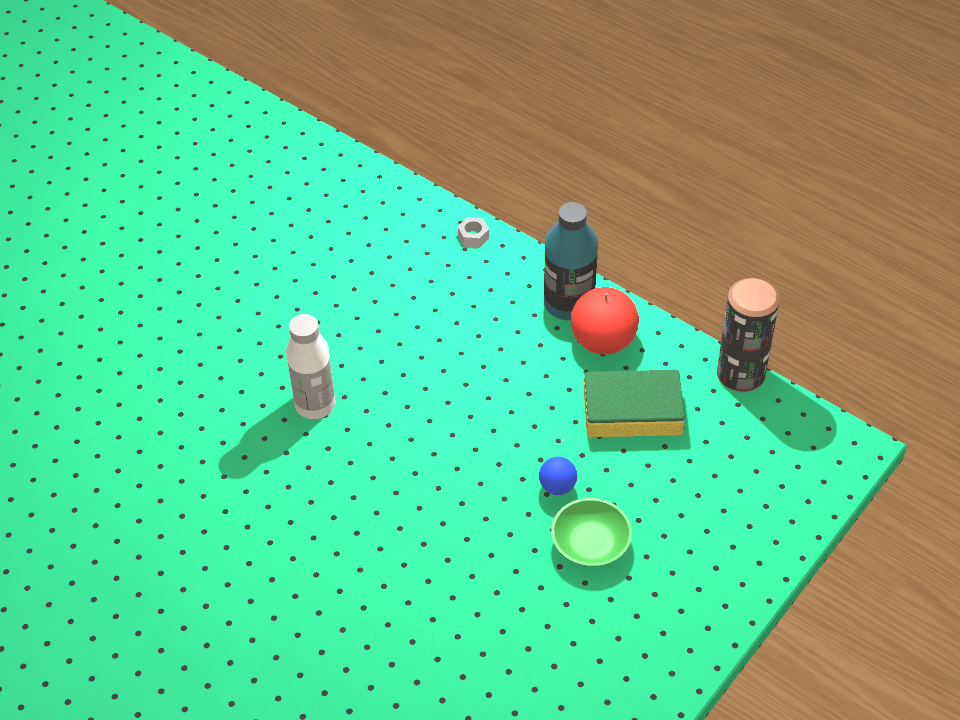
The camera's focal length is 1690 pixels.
Looking at this photo, is the can located at (747, 334) or point (895, 45) farther from where the picture was taken?
My answer is point (895, 45).
So is the ball located at (558, 475) further from the camera than 3 m, would you say? Return a boolean.
False
Estimate the camera's range to point (575, 326).
Approximately 1.85 m.
